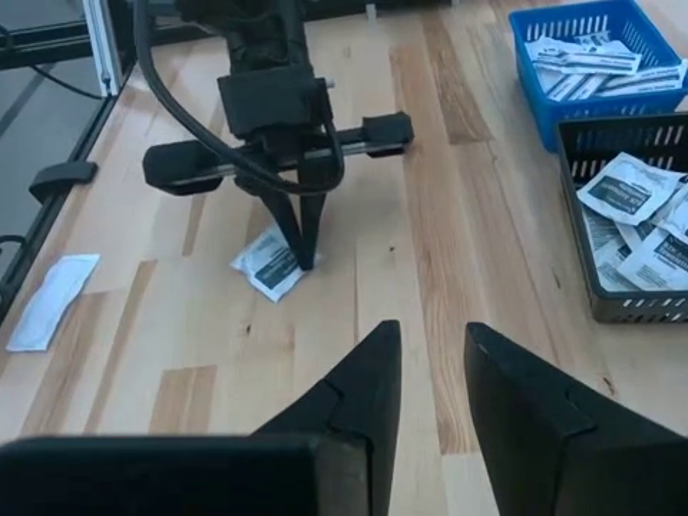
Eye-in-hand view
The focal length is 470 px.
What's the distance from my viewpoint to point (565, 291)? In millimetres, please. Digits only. 292
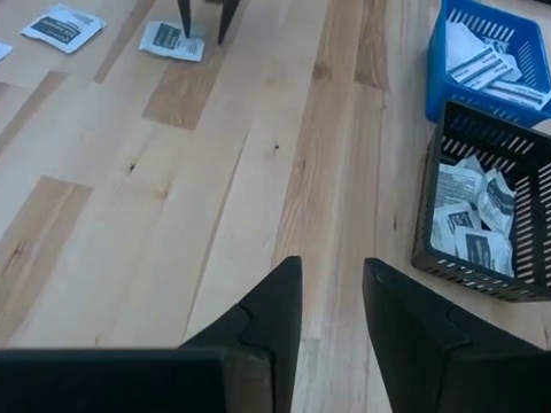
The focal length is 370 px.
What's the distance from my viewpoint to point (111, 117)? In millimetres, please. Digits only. 312
